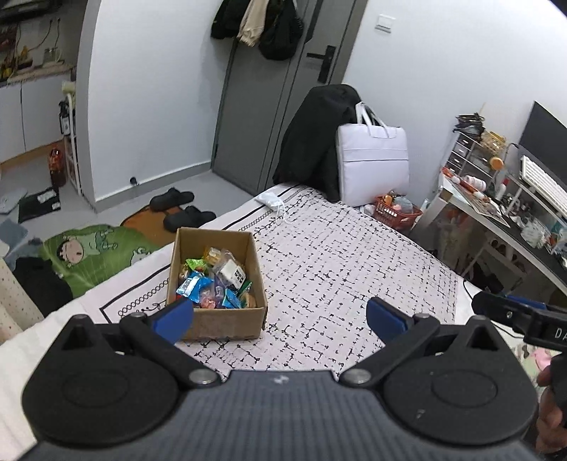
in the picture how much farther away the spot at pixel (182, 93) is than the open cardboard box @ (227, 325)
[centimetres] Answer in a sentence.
It's 90.8 cm deeper.
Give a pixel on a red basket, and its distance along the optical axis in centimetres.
(396, 215), 82.9 cm
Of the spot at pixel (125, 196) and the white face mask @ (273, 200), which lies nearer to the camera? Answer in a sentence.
Pretty sure it's the white face mask @ (273, 200).
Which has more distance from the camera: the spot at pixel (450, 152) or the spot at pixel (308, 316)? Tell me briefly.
Probably the spot at pixel (450, 152).
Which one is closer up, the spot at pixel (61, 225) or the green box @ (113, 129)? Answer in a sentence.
I can't spot any green box.
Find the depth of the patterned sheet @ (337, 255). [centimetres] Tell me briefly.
Looks like 67.4 cm.
